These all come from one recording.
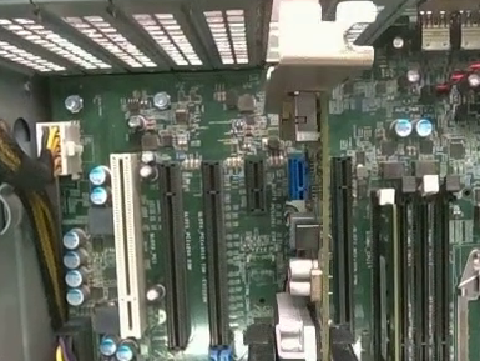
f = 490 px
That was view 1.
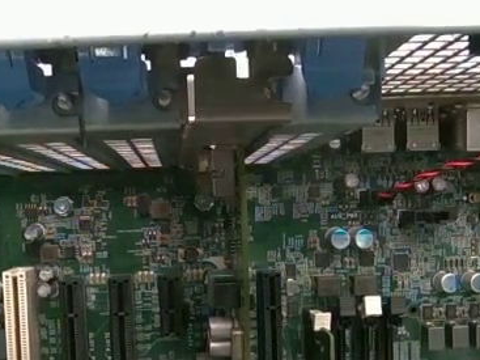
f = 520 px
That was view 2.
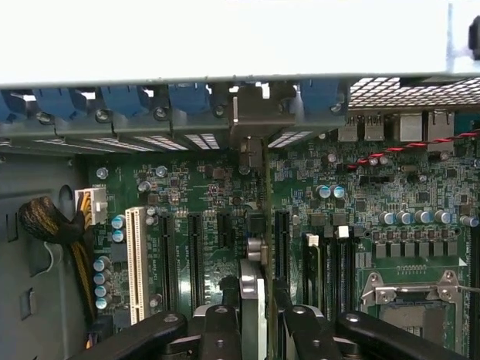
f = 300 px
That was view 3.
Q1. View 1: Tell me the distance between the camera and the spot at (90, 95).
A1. ~23.8 centimetres

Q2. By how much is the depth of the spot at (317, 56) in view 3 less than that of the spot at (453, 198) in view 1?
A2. 15.3 centimetres

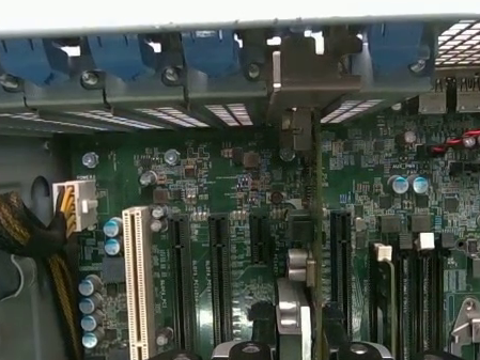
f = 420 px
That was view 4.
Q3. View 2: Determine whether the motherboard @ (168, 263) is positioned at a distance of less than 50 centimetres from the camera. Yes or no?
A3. yes

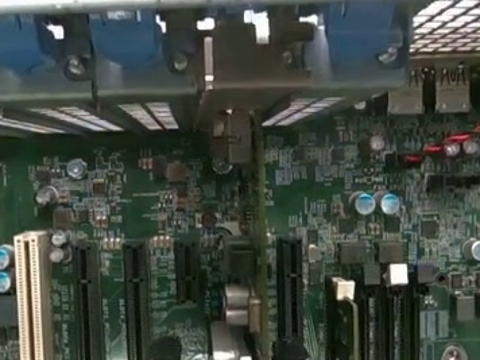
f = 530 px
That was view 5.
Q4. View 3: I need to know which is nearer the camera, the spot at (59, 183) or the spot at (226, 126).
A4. the spot at (226, 126)

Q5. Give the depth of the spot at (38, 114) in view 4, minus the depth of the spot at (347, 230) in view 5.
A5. -9.3 centimetres

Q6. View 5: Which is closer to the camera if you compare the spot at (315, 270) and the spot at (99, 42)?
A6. the spot at (99, 42)

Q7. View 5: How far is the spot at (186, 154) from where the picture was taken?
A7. ~21.3 centimetres

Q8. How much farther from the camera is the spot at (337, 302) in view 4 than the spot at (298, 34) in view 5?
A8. 10.7 centimetres

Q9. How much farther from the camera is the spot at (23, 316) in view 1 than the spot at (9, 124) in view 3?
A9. 11.3 centimetres

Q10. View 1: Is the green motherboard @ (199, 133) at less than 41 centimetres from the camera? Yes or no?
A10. yes

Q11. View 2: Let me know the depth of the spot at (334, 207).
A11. ~22.1 centimetres

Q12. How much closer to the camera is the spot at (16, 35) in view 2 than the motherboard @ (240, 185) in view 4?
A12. 15.0 centimetres

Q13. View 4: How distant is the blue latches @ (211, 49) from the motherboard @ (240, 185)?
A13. ~12.7 centimetres

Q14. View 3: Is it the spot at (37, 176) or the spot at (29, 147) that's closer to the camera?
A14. the spot at (29, 147)

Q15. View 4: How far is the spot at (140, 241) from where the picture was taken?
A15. ~20.6 centimetres

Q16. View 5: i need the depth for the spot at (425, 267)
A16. ~20.3 centimetres

